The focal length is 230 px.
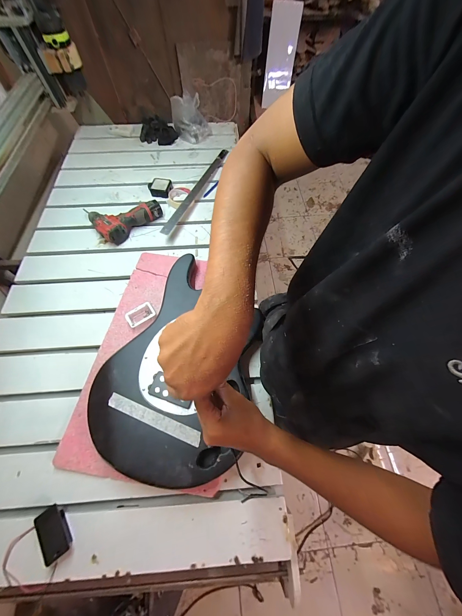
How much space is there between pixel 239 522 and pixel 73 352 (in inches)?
20.31

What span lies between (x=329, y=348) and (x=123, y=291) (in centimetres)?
55.6

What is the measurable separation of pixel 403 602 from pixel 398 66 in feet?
5.482

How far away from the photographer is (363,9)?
165.1 centimetres

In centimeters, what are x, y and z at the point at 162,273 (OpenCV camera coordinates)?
(-19.6, -9.9, 65.1)

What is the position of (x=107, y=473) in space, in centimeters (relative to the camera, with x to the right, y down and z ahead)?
(-24.5, 32.8, 44.9)

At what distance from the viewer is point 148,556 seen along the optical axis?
40.0cm

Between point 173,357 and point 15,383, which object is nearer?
point 173,357

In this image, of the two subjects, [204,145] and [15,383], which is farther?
[204,145]

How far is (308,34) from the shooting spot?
1.757m

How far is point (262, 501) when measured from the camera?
1.436ft

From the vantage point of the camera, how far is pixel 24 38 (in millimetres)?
688

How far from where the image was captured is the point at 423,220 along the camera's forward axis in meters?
0.178

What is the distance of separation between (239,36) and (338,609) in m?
3.279

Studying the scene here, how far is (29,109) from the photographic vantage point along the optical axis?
814mm

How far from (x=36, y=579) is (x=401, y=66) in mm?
813

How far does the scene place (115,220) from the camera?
2.243 feet

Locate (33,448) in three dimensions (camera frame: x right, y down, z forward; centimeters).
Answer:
(-41.0, 29.2, 47.3)

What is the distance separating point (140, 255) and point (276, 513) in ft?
2.308

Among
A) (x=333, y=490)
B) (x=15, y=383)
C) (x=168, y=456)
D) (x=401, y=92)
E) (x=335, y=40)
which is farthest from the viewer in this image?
(x=335, y=40)

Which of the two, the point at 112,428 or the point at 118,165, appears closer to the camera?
the point at 112,428

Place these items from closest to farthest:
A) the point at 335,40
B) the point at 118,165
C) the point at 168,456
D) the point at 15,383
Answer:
the point at 168,456 → the point at 15,383 → the point at 118,165 → the point at 335,40

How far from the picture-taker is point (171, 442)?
0.427 m
